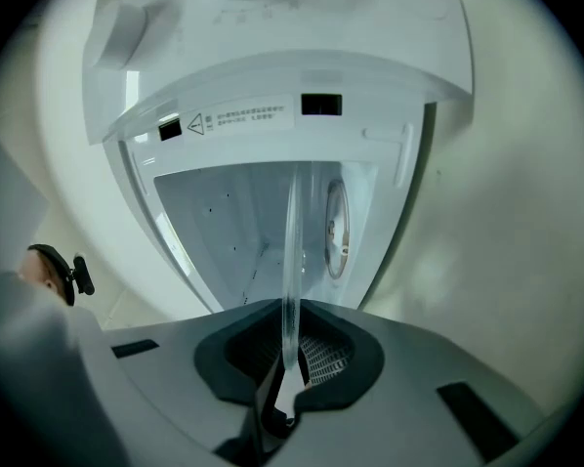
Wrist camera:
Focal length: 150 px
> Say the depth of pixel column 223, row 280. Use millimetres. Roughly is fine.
231 millimeters.
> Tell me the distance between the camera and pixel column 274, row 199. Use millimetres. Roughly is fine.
387 millimeters.
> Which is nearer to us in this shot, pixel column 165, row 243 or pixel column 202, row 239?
Pixel column 165, row 243.
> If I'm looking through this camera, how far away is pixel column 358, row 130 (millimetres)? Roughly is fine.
69 millimeters.
